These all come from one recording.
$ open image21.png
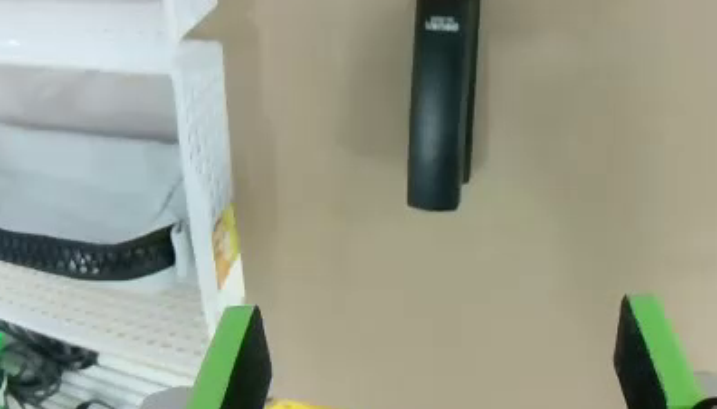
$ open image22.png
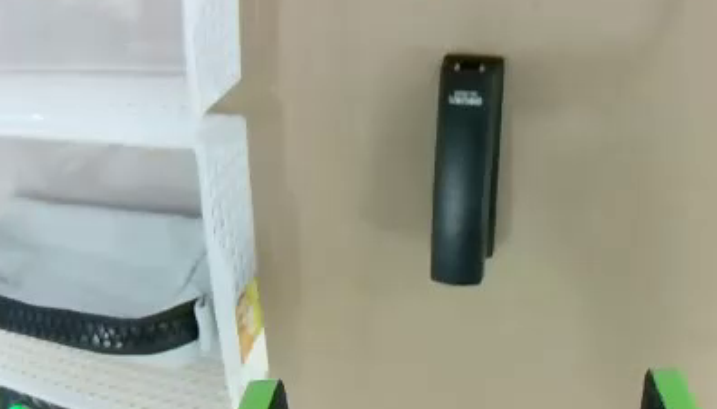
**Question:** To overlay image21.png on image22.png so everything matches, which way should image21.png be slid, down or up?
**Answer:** down

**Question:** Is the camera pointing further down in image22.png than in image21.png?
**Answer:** no

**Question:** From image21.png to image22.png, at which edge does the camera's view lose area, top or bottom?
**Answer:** bottom

